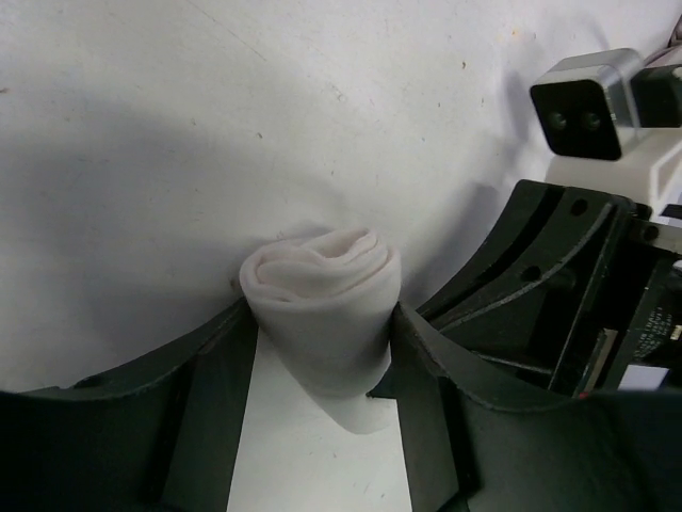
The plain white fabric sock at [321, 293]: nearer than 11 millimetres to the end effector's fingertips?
Nope
